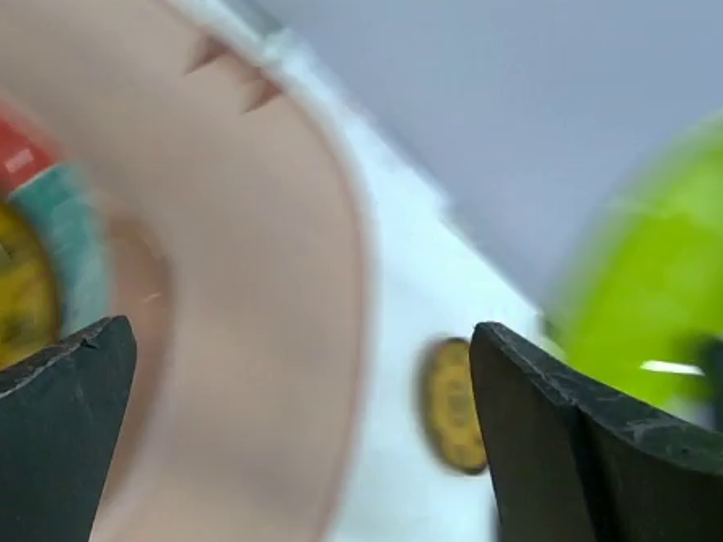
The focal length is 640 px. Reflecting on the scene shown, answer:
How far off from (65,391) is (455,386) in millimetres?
636

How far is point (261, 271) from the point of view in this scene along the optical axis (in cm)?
42.7

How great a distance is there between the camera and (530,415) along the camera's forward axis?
10.9 centimetres

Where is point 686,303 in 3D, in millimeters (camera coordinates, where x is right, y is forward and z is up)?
(143, 291, -14)

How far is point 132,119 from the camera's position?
0.392 metres

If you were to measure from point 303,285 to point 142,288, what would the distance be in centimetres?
11.8

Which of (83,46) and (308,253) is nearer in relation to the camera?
(83,46)

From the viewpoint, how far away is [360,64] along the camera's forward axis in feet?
2.229

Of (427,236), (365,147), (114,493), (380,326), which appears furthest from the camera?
(427,236)

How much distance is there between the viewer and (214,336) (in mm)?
446

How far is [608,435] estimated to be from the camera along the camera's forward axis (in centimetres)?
8.2

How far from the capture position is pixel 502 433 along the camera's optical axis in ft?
0.409

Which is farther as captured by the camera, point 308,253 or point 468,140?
point 468,140

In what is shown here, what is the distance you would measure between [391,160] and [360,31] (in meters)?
0.150

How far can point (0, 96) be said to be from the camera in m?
0.380

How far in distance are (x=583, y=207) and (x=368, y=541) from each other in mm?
491

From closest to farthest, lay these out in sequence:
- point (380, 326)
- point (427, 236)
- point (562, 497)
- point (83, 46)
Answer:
point (562, 497) < point (83, 46) < point (380, 326) < point (427, 236)

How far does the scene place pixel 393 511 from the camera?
23.45 inches

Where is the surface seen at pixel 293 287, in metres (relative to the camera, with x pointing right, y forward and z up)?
(-0.044, 0.411, -0.010)

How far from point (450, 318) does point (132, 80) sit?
0.484 metres

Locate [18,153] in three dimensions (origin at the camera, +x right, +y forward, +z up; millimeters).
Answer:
(-188, 337, 64)

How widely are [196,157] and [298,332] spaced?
0.430ft
